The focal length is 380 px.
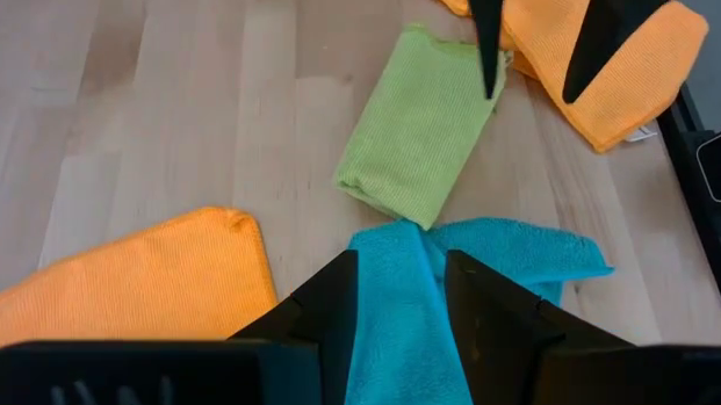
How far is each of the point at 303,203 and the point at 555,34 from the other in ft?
0.764

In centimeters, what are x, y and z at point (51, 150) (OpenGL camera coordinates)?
(-25.0, 4.2, -30.7)

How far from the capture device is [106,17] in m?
0.356

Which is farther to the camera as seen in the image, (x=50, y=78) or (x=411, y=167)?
(x=50, y=78)

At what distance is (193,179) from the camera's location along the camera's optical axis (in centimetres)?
29.0

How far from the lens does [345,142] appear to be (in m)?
0.293

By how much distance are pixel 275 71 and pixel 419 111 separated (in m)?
0.136

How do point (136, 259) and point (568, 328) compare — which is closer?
point (568, 328)

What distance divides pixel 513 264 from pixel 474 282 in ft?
0.560

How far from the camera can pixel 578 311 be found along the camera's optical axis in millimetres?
240

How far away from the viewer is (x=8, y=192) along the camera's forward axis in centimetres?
29.6

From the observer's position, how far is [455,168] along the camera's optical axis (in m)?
0.255

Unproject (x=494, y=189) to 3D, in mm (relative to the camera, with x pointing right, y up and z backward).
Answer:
(98, 9, -273)

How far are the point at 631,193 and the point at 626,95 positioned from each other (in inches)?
3.01

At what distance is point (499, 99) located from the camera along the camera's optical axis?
29.9 centimetres

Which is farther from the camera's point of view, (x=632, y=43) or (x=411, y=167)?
(x=632, y=43)

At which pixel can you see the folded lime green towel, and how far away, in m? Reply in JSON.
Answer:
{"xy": [413, 142], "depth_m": 0.254}

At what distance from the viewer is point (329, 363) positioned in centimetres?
6.5
